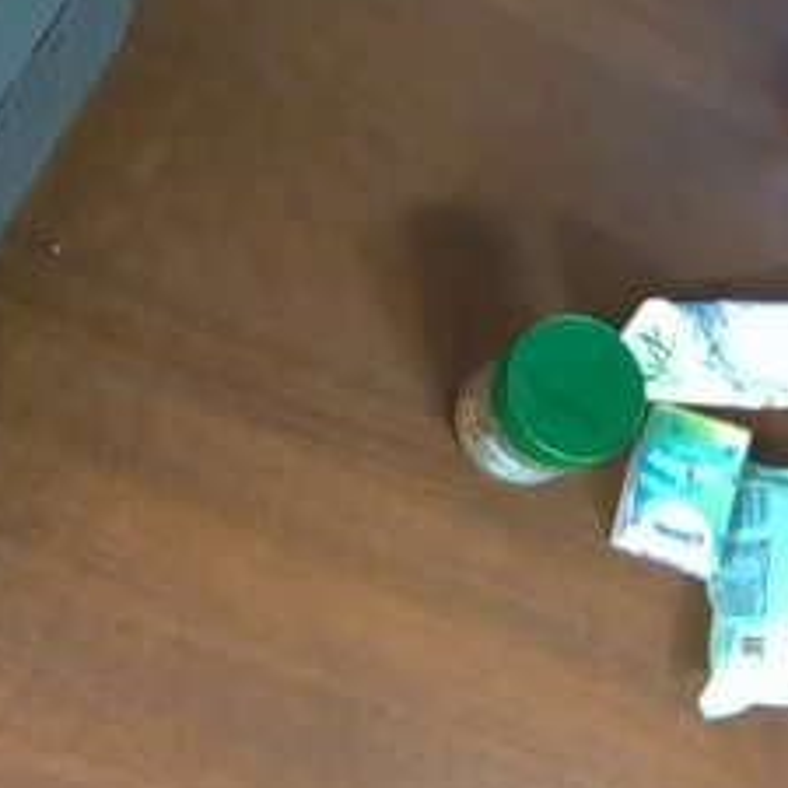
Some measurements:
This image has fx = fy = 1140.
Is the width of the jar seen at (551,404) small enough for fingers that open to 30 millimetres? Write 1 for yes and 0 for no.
0
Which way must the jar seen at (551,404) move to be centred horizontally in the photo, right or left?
left
